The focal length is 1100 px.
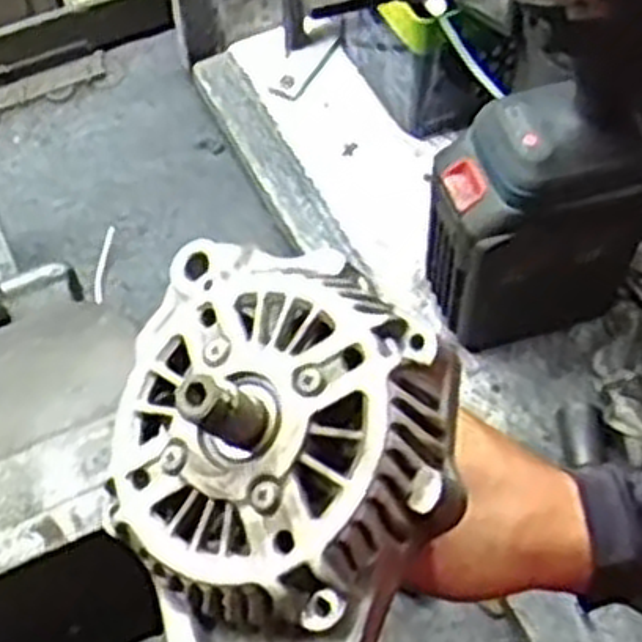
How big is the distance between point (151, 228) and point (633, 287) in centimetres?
34.8

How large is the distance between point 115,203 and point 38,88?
0.461ft

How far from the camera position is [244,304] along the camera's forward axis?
373 mm

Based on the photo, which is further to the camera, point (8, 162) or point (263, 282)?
point (8, 162)

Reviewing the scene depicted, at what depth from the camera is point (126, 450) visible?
372 mm

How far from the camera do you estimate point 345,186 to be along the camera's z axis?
811mm

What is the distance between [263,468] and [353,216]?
46.7 centimetres

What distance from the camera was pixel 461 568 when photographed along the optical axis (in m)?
0.407

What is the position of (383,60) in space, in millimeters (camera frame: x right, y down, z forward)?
(48, -200, 833)

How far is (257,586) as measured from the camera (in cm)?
33.4

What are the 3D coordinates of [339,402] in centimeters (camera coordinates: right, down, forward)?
(0.5, 2.4, 34.1)

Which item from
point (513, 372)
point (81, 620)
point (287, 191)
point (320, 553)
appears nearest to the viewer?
point (320, 553)

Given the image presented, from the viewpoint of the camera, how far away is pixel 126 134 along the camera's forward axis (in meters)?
0.896

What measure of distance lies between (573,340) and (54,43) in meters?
0.487

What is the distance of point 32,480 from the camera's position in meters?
0.420

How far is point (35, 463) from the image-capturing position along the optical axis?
424 mm

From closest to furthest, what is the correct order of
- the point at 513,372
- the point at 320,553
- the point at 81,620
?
the point at 320,553 < the point at 81,620 < the point at 513,372

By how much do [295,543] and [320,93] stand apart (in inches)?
23.26

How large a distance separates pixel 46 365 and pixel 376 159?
416mm

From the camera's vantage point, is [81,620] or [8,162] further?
[8,162]

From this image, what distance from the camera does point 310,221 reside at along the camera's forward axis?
800 millimetres

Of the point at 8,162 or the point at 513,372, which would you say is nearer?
the point at 513,372

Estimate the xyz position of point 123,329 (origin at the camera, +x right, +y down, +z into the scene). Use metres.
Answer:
(-0.088, 0.004, 0.486)
